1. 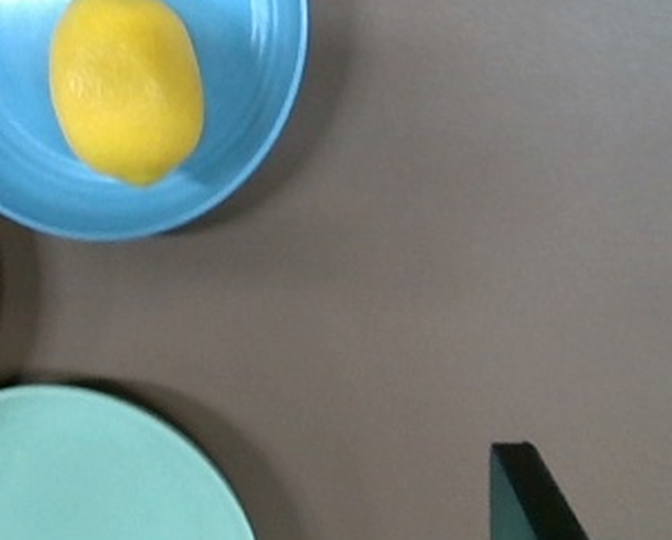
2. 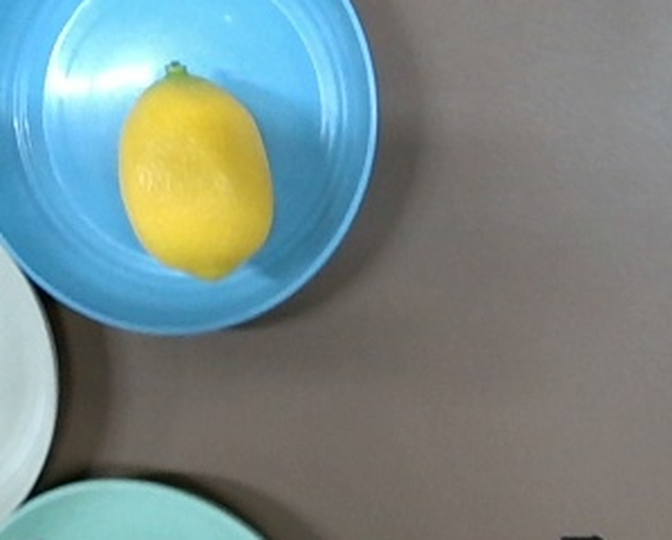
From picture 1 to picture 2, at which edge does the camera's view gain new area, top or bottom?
top
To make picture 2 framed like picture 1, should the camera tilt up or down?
down
